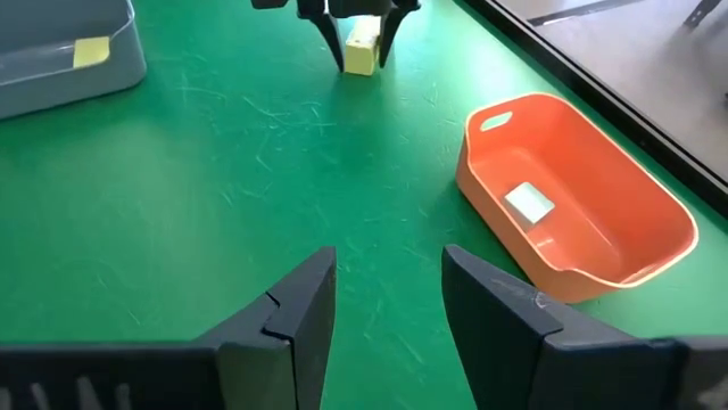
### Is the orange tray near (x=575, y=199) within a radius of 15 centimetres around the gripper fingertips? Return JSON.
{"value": false}

